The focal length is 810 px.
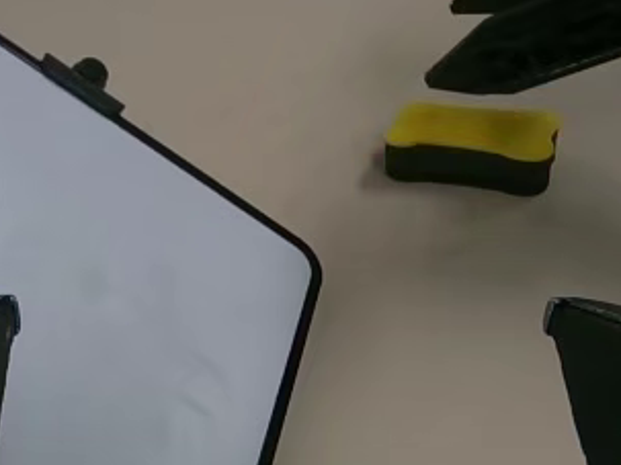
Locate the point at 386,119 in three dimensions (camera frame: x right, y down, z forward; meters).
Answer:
(0.037, -0.057, 0.418)

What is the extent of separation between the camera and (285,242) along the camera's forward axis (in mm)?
292

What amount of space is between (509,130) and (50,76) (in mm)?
200

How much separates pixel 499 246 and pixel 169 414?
0.165m

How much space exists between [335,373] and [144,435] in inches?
3.64

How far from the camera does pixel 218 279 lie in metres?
0.264

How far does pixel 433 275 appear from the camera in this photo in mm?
327

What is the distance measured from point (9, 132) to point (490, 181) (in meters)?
0.208

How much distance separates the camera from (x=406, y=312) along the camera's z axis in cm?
31.3

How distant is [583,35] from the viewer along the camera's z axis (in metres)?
0.288

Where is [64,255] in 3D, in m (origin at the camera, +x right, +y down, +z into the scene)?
(-0.073, 0.007, 0.235)

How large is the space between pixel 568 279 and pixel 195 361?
0.499 ft

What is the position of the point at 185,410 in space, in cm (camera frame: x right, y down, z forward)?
(-3.6, 5.2, 23.0)

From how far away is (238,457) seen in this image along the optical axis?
9.11 inches

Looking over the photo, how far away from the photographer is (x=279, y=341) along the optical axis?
0.264 metres

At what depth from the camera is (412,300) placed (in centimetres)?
31.8

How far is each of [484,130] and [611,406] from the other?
28.8 centimetres

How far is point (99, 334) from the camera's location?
227 mm
